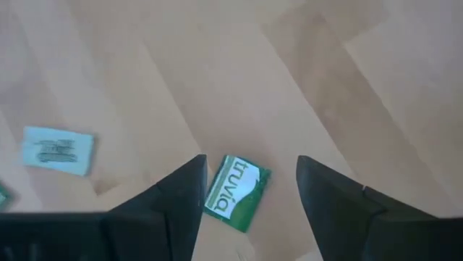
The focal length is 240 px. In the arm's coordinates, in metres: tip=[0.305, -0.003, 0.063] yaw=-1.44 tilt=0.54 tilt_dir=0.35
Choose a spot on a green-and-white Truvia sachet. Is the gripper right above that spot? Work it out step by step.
Green-and-white Truvia sachet: pixel (236, 188)
Where the gripper would land: (257, 169)
Offset right in the picture ~ -0.015 m
Offset up in the picture ~ -0.014 m
Picture right, in the arm's axes = (cos(yaw), sin(yaw)) = (cos(-1.44), sin(-1.44)) = (0.130, -0.991)
Picture up, in the arm's axes = (-sin(yaw), cos(yaw)) = (0.991, 0.130)
Move = offset right * picture right + offset up * picture up = -0.015 * (0.130, -0.991) + (-0.014) * (0.991, 0.130) = (-0.016, 0.013) m
Target = tip + move = (0.305, -0.003) + (-0.016, 0.013) = (0.289, 0.010) m
Distance to move = sqrt((-0.016)**2 + 0.013**2) = 0.021 m
Lined up (within 0.02 m)? 0.021 >= 0.02, so no
